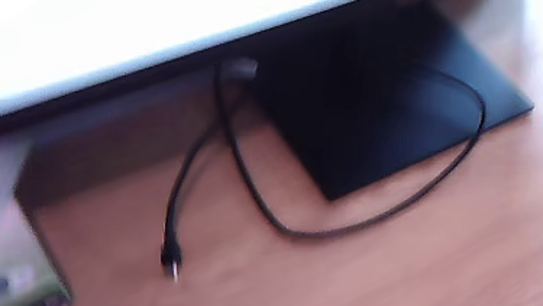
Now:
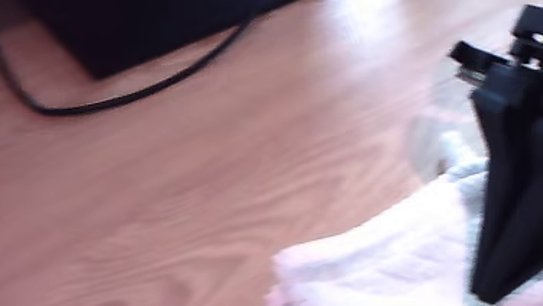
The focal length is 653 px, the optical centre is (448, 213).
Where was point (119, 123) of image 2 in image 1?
[352, 253]
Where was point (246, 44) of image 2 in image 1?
[461, 171]
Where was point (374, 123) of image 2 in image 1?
out of view
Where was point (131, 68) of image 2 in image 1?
[359, 191]
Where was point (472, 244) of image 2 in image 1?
out of view
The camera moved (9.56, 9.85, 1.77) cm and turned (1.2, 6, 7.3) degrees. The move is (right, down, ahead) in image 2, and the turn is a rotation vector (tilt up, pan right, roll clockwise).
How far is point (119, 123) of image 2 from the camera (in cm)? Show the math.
In image 1: (352, 253)
Lens distortion: small
With the camera's turn undone = (352, 253) rotated by (-1.2, -6, -7.3) degrees = (288, 284)
Parallax in x = 288 - 119 = 169 px
Pixels from centre = 288 - 448 = -160 px
Depth = (focal length * move right - pixels from centre * move ahead) / parallax = (653 * 9.56 - (-160) * 1.77) / 169 = (6242.68 - (-283.2)) / 169 = 6525.88 / 169 = 38.6 cm
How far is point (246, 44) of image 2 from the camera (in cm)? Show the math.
In image 1: (461, 171)
Lens distortion: small
With the camera's turn undone = (461, 171) rotated by (-1.2, -6, -7.3) degrees = (388, 188)
Parallax in y = 188 - 44 = 144 px
Pixels from centre = 188 - 213 = -25 px
Depth = (focal length * move down - pixels from centre * move ahead) / parallax = (653 * 9.85 - (-25) * 1.77) / 144 = (6432.05 - (-44.25)) / 144 = 6476.3 / 144 = 45.0 cm
